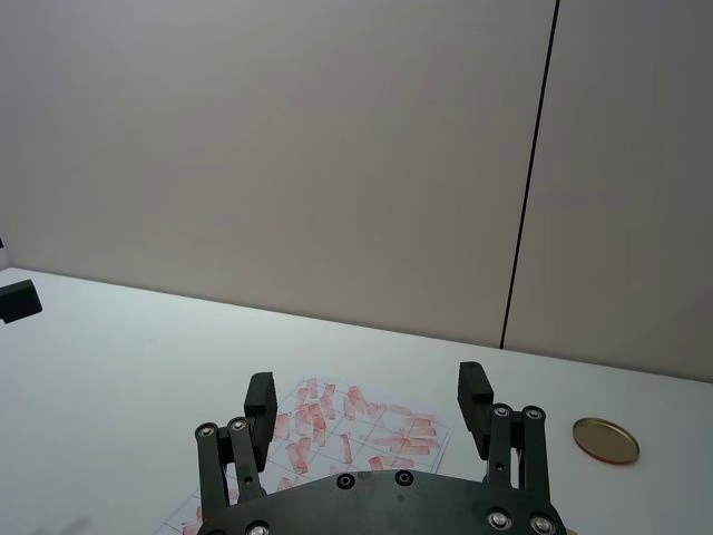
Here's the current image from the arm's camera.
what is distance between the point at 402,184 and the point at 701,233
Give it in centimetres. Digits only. 36.3
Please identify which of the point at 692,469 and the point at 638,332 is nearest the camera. point at 692,469
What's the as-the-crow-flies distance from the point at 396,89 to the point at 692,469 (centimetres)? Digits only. 53.6
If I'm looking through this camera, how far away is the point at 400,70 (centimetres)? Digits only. 55.3
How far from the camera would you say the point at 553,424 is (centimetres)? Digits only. 49.8
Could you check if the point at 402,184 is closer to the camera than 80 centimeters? yes
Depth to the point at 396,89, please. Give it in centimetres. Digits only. 56.3
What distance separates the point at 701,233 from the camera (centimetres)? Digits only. 51.4
